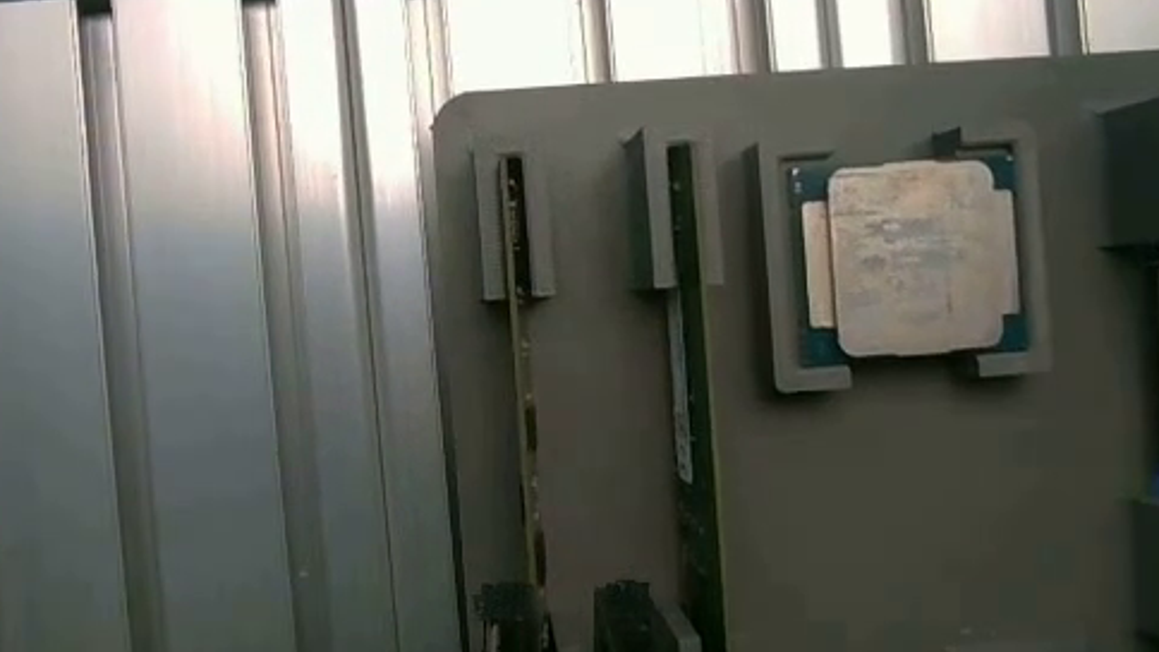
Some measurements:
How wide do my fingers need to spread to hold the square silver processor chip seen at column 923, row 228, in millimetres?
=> Around 42 millimetres.
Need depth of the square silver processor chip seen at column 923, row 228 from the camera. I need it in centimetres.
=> Around 21.1 centimetres.
